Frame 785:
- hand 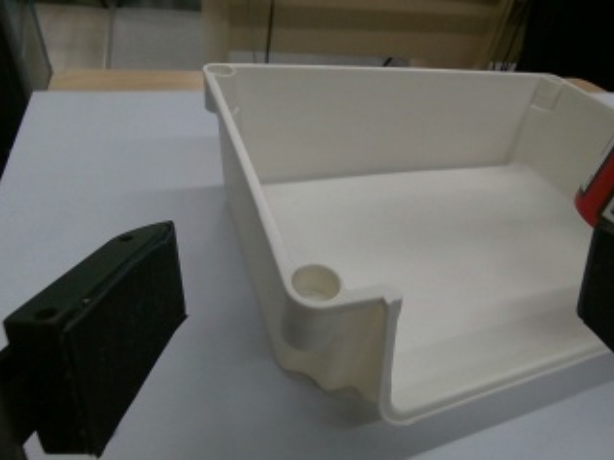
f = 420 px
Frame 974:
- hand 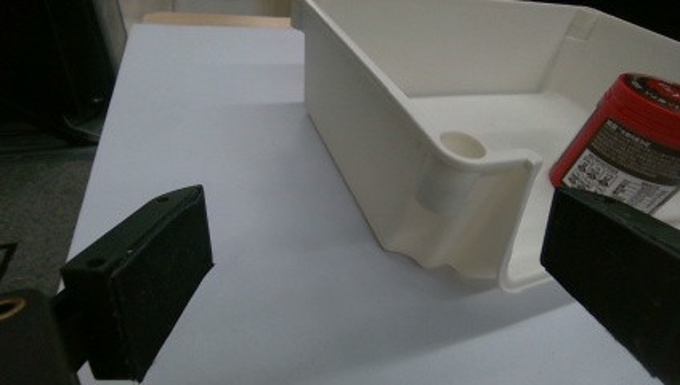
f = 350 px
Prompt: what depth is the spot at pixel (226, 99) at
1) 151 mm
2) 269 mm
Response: 2) 269 mm

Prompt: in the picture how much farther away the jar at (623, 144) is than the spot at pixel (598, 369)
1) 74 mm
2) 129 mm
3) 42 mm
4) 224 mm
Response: 3) 42 mm

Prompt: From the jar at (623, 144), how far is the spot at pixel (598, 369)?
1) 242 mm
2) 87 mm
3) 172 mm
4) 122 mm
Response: 4) 122 mm

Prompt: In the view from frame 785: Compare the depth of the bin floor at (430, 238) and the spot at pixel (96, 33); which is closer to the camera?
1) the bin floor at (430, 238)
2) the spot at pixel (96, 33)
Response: 1) the bin floor at (430, 238)

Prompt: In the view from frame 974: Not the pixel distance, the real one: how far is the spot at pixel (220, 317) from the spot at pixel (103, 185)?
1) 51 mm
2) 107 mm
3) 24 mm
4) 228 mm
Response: 2) 107 mm

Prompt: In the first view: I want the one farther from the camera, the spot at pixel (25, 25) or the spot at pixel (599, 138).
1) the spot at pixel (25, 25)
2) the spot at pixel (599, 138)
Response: 1) the spot at pixel (25, 25)

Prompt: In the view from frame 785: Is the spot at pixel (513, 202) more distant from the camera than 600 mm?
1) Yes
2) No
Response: 2) No

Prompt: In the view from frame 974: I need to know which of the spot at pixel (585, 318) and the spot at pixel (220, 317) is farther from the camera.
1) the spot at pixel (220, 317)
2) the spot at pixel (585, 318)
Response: 2) the spot at pixel (585, 318)

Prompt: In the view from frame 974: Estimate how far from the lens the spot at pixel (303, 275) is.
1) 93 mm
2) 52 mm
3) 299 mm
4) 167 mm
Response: 4) 167 mm

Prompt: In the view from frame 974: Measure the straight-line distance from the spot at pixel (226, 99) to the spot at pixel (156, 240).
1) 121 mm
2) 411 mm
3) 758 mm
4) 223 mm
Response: 4) 223 mm

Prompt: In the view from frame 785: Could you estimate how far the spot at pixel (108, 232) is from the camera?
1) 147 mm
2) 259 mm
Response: 2) 259 mm

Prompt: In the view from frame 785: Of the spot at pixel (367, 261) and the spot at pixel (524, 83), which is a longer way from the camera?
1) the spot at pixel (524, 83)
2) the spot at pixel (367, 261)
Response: 1) the spot at pixel (524, 83)

